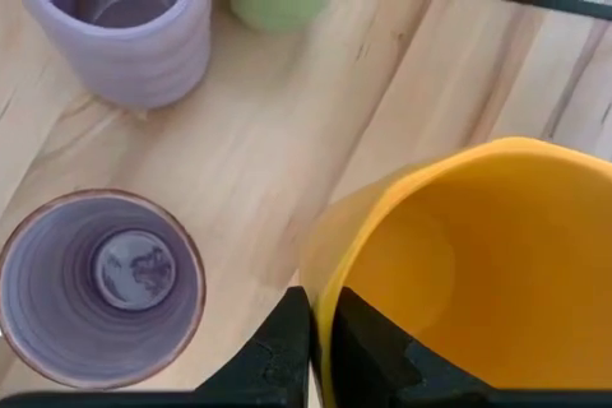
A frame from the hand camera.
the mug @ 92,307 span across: 8.5 centimetres
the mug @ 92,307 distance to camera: 24.3 centimetres
